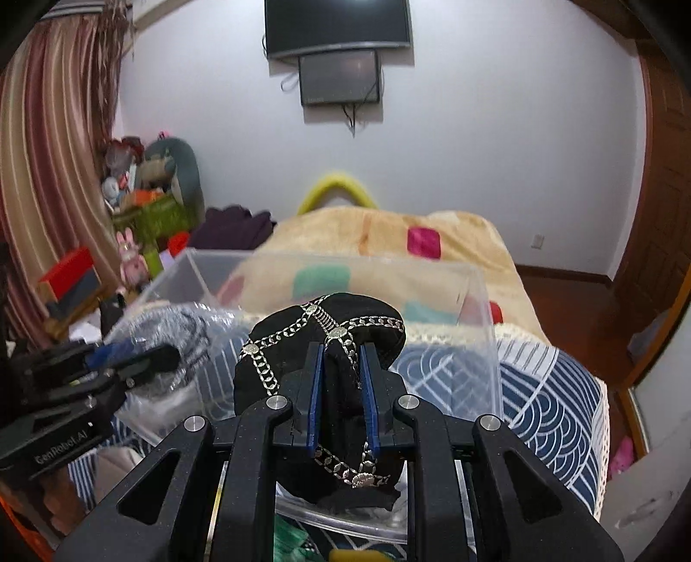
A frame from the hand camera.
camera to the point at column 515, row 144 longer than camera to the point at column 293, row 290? Yes
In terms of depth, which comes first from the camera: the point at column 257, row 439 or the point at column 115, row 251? The point at column 257, row 439
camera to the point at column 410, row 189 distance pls About 1.34m
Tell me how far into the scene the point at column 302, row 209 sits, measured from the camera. About 1.50m
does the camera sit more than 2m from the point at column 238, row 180 No
